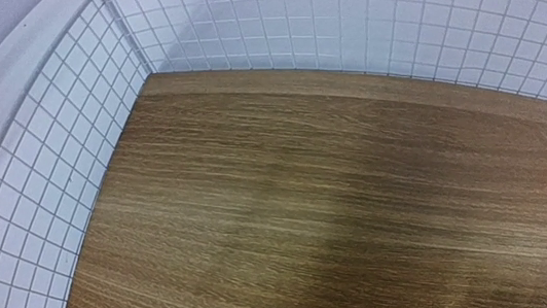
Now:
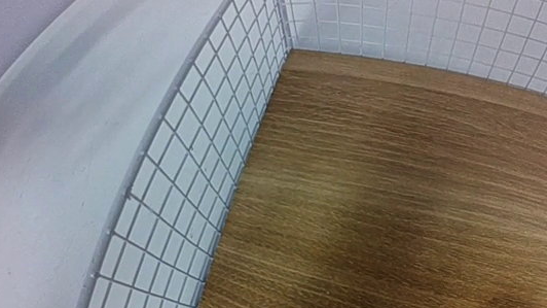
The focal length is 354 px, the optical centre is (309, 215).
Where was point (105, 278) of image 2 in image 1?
out of view
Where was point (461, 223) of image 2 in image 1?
[283, 233]
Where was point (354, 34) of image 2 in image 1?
[196, 51]
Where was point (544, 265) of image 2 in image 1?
[385, 273]
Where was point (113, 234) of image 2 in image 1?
out of view
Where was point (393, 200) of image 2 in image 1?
[215, 215]
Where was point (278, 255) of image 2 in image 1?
[117, 276]
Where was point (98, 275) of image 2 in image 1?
out of view
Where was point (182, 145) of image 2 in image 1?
[13, 190]
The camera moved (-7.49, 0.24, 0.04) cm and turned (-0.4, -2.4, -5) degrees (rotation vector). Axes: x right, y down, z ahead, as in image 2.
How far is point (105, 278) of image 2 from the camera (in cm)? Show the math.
Same point in image 1: out of view, so can't triangulate
Estimated depth ≈ 9.1 cm
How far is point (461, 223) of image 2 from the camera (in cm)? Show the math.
Same point in image 1: (283, 233)
Lens distortion: too large to triangulate
Estimated depth ≈ 15.2 cm
